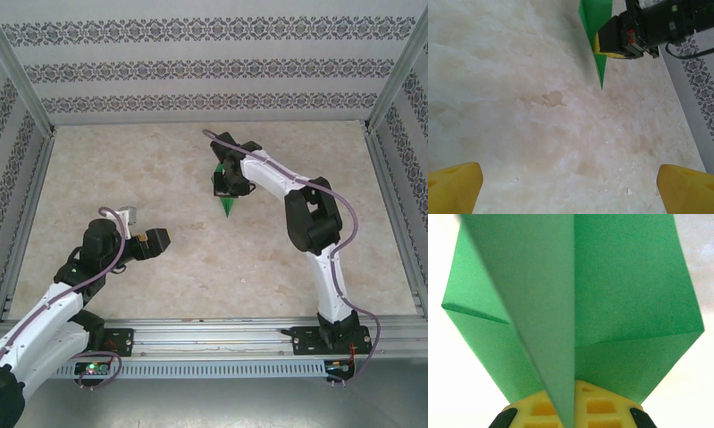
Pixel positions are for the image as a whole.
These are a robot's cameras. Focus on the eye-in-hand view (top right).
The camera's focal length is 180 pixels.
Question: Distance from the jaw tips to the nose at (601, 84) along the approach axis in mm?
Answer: Roughly 252mm.

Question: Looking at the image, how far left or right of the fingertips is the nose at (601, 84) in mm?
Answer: 60mm right.

